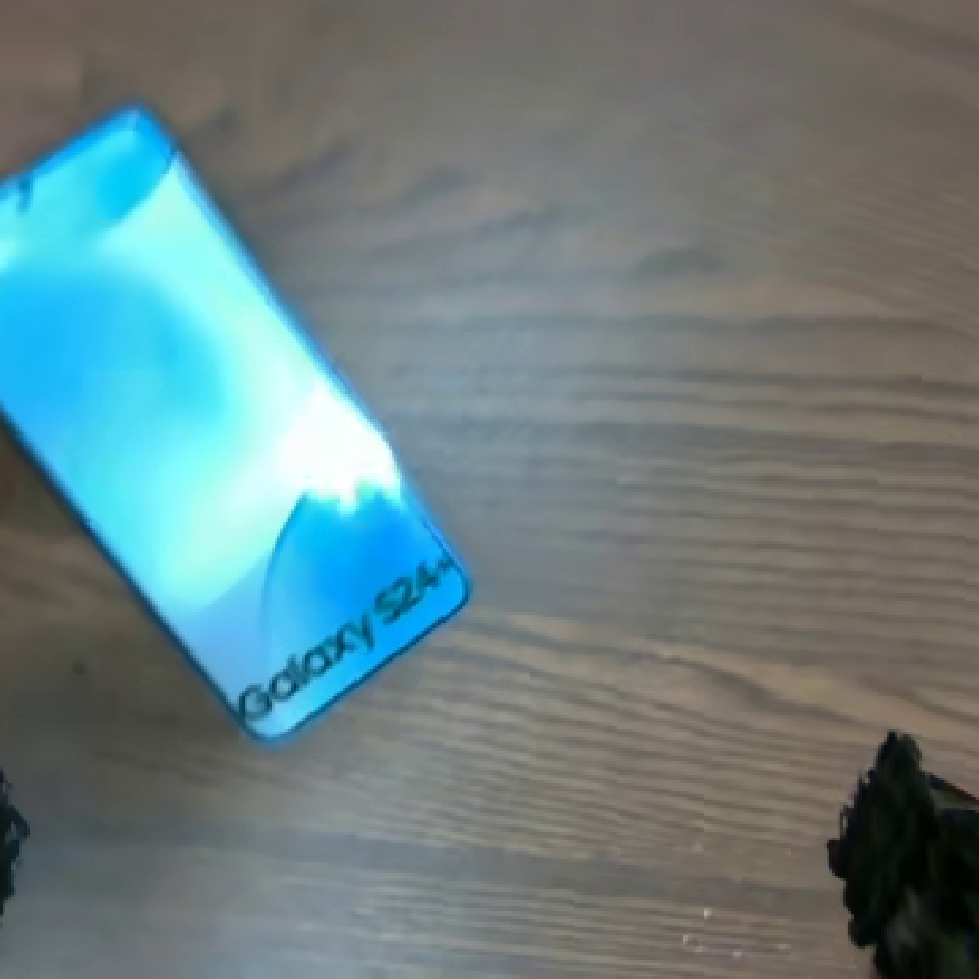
Looking down the gripper's axis, how far ahead of the tips is the phone seen at (91, 289)? (Unit: inches) Round it.
Answer: About 6 inches.
Could you tell me how far to the left or right the phone seen at (91, 289) is from the fingers? (Unit: inches) Round it.
Answer: 3 inches left.
Based on the hand-eye camera, up or down to aim at the phone seen at (91, 289)?
Answer: Up.
